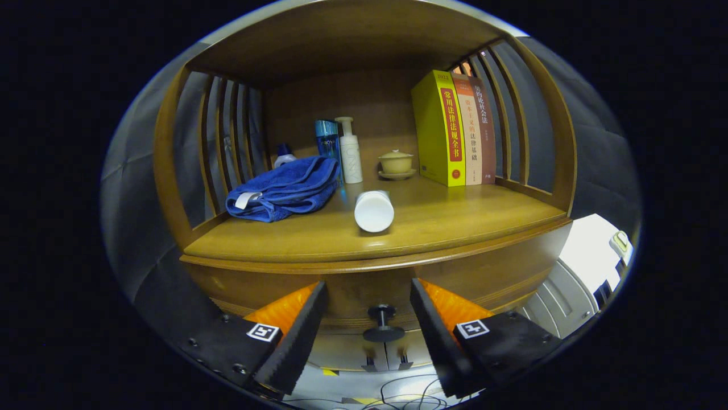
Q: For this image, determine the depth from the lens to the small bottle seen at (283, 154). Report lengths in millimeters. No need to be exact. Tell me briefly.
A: I'd estimate 418 mm.
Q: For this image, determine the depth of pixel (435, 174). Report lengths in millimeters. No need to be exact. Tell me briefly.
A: I'd estimate 383 mm.
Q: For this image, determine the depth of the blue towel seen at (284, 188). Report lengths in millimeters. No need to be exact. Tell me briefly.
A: I'd estimate 246 mm.
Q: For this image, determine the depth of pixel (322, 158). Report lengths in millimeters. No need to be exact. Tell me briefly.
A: I'd estimate 322 mm.
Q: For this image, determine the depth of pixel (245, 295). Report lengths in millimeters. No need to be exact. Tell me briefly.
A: I'd estimate 153 mm.
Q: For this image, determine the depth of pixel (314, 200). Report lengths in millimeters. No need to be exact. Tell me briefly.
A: I'd estimate 250 mm.
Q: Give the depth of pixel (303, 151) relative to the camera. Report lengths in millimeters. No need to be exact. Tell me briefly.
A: Depth: 453 mm.
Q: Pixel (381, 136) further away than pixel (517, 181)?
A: Yes.
